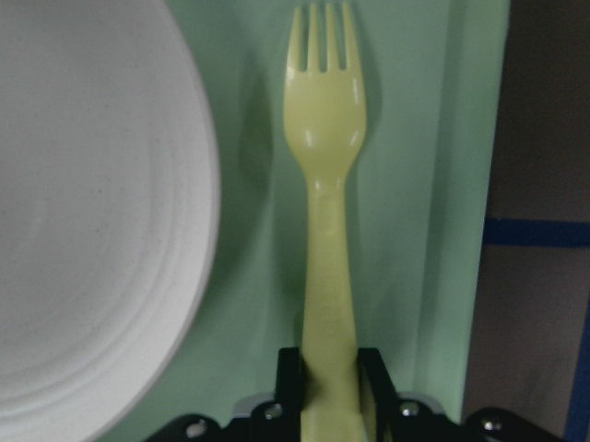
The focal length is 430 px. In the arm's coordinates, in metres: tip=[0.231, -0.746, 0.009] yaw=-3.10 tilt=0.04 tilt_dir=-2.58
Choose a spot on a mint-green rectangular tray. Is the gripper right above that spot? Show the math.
Mint-green rectangular tray: pixel (430, 52)
Spot straight below the gripper: (328, 376)
Error right in the picture ≈ 0.036 m
Error up in the picture ≈ 0.115 m
Picture right, in the arm's axes = (cos(yaw), sin(yaw)) = (cos(-3.10), sin(-3.10)) = (-0.999, -0.042)
Picture up, in the arm's axes = (-sin(yaw), cos(yaw)) = (0.042, -0.999)
Move = error right * picture right + error up * picture up = 0.036 * (-0.999, -0.042) + 0.115 * (0.042, -0.999) = (-0.031, -0.116) m
Goal = tip + move = (0.231, -0.746) + (-0.031, -0.116) = (0.200, -0.862) m
Length of the move = sqrt((-0.031)^2 + (-0.116)^2) = 0.120 m
Lined up (within 0.02 m)? 0.120 >= 0.02, so no
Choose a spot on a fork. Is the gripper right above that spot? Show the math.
Fork: pixel (324, 112)
Spot straight below the gripper: (328, 376)
Error right in the picture ≈ -0.001 m
Error up in the picture ≈ 0.095 m
Picture right, in the arm's axes = (cos(yaw), sin(yaw)) = (cos(-3.10), sin(-3.10)) = (-0.999, -0.042)
Picture up, in the arm's axes = (-sin(yaw), cos(yaw)) = (0.042, -0.999)
Move = error right * picture right + error up * picture up = -0.001 * (-0.999, -0.042) + 0.095 * (0.042, -0.999) = (0.005, -0.095) m
Goal = tip + move = (0.231, -0.746) + (0.005, -0.095) = (0.236, -0.841) m
Length of the move = sqrt(0.005^2 + (-0.095)^2) = 0.095 m
Lined up (within 0.02 m)? 0.095 >= 0.02, so no
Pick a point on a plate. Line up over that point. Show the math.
Plate: pixel (109, 170)
Spot straight below the gripper: (328, 376)
Error right in the picture ≈ -0.075 m
Error up in the picture ≈ 0.077 m
Picture right, in the arm's axes = (cos(yaw), sin(yaw)) = (cos(-3.10), sin(-3.10)) = (-0.999, -0.042)
Picture up, in the arm's axes = (-sin(yaw), cos(yaw)) = (0.042, -0.999)
Move = error right * picture right + error up * picture up = -0.075 * (-0.999, -0.042) + 0.077 * (0.042, -0.999) = (0.078, -0.074) m
Goal = tip + move = (0.231, -0.746) + (0.078, -0.074) = (0.309, -0.820) m
Length of the move = sqrt(0.078^2 + (-0.074)^2) = 0.108 m
Already lined up (within 0.02 m)? 0.108 >= 0.02, so no
